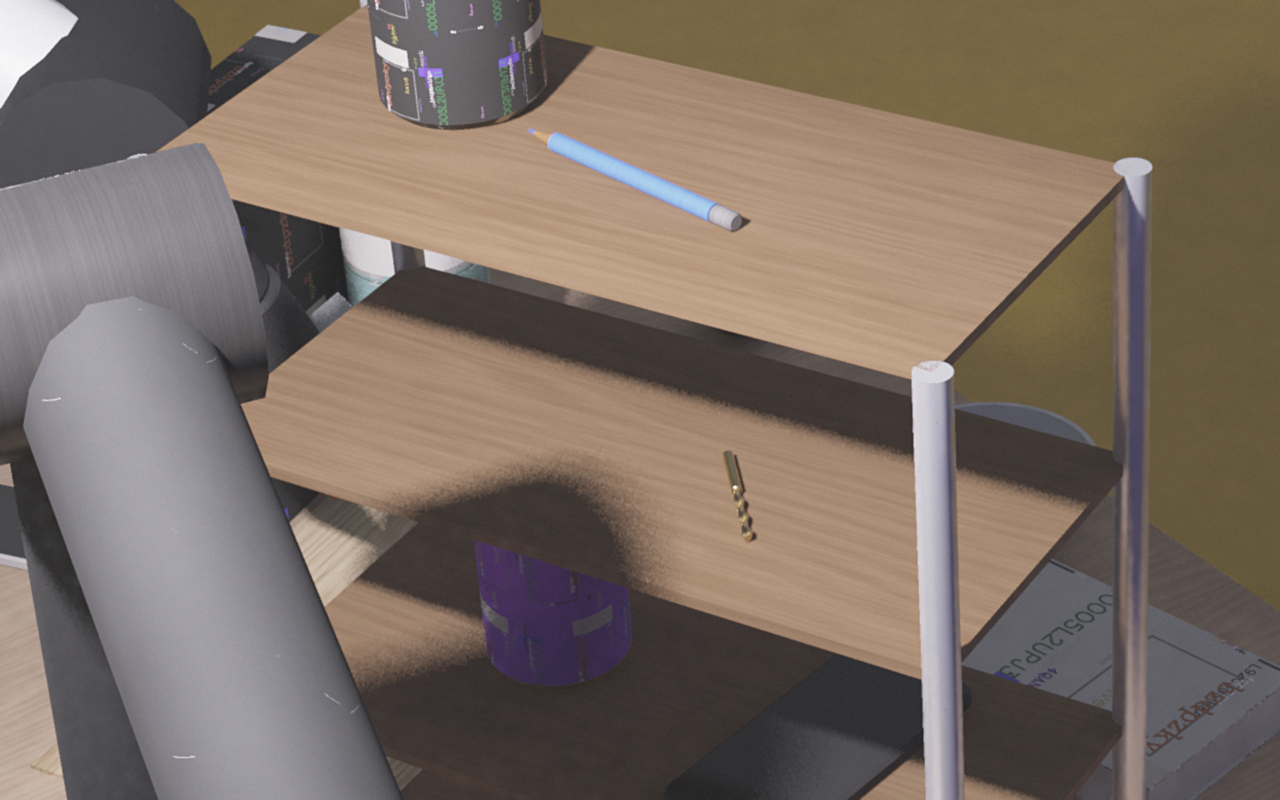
further back: the surface at 520,549 or the surface at 830,79: the surface at 830,79
closer to viewer the surface at 553,531 vs the surface at 101,646: the surface at 101,646
camera-to-pen at 641,180 distance: 5.1 feet
the pen at 641,180 / the surface at 553,531 distance: 0.6 feet
the surface at 611,642 distance from viewpoint: 5.7 feet
